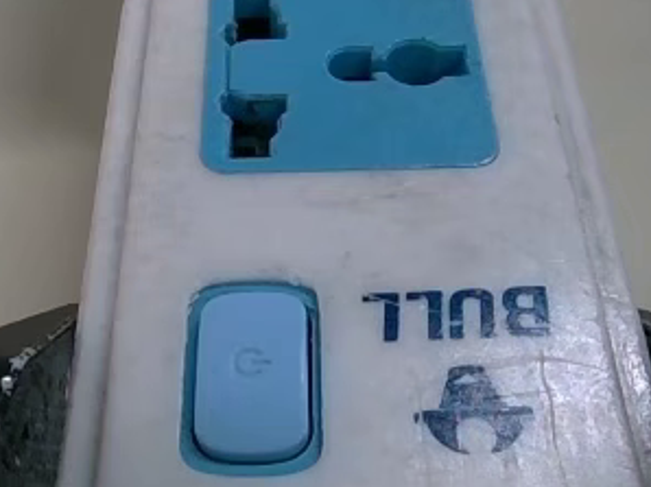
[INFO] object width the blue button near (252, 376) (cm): 1.1
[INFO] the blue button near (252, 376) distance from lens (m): 0.081
